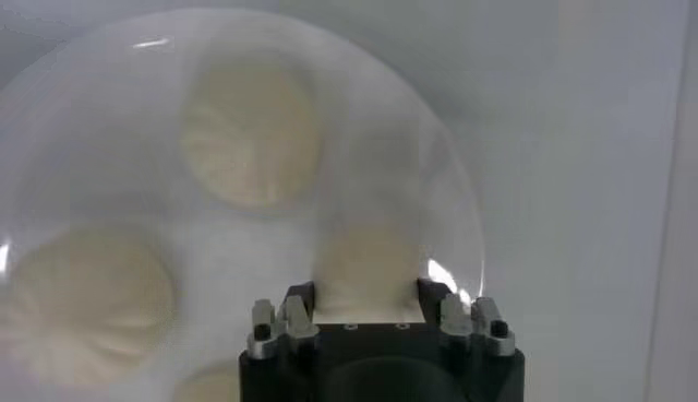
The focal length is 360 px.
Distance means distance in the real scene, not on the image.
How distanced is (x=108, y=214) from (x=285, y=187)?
10.1cm

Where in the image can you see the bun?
[365,268]

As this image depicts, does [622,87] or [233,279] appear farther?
[622,87]

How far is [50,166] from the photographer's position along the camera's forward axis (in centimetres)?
18.9

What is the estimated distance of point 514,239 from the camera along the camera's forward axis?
27.9cm

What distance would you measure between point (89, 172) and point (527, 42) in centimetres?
30.4

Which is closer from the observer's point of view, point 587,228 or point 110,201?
point 110,201

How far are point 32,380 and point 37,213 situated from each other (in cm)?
9.2

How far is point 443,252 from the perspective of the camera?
248mm

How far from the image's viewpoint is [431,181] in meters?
0.240

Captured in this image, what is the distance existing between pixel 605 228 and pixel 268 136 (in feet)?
0.936

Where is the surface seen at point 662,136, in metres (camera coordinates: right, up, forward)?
(0.269, 0.062, 0.308)

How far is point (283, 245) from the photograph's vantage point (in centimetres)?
23.0

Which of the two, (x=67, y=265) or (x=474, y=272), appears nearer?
(x=67, y=265)

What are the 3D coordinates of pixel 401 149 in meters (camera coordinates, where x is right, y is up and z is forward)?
(0.033, 0.038, 0.235)

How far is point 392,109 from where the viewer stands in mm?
227

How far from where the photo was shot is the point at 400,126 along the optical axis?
23.1 centimetres

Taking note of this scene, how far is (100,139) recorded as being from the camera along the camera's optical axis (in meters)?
0.195
